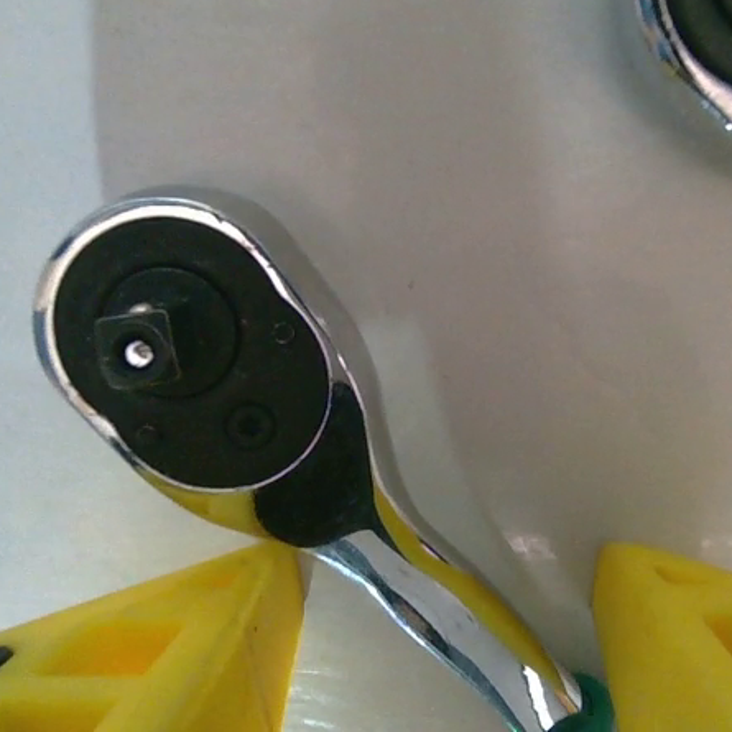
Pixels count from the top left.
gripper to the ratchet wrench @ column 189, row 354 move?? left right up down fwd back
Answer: 2.7 centimetres left, 4.1 centimetres up and 0.9 centimetres back, relative to the hand.
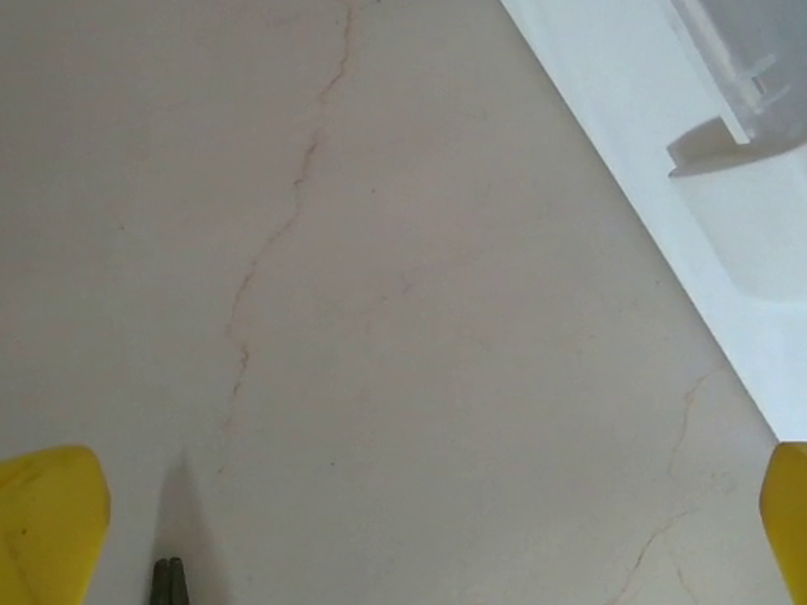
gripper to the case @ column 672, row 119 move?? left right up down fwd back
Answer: 7.2 centimetres right, 1.9 centimetres up and 12.1 centimetres forward, relative to the hand.
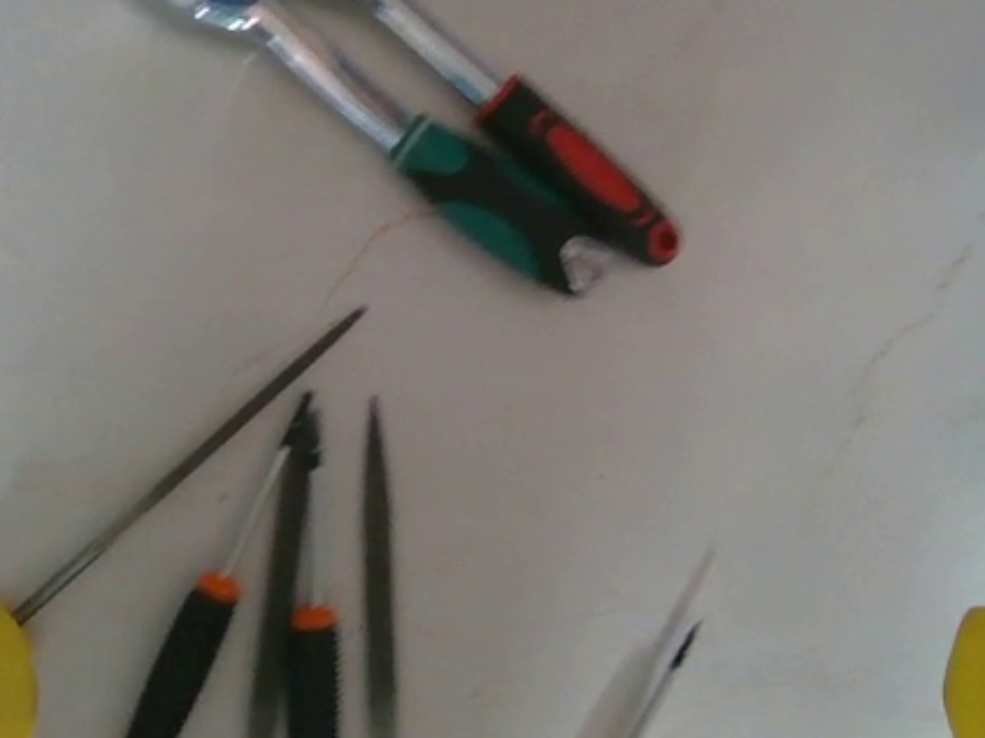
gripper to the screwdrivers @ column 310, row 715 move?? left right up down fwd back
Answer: 4.3 centimetres left, 11.4 centimetres down and 9.1 centimetres forward, relative to the hand.
